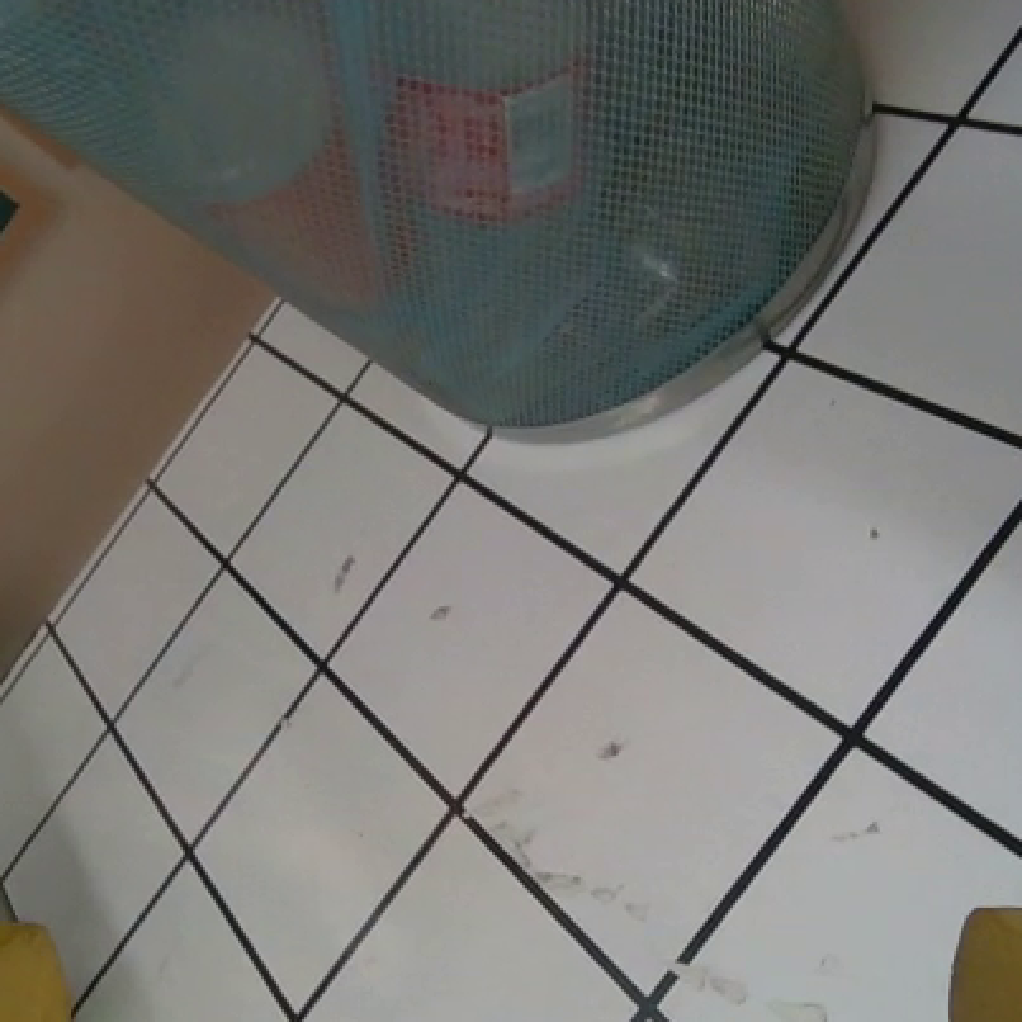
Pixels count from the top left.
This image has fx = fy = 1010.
Q: I need the width of the red-and-white label @ (490, 158). Measure in centimetres.
A: Around 4.8 centimetres.
Q: Tell me how far into the scene the red-and-white label @ (490, 158) sits, measured from the camera. Measure in centimetres.
A: Around 26.9 centimetres.
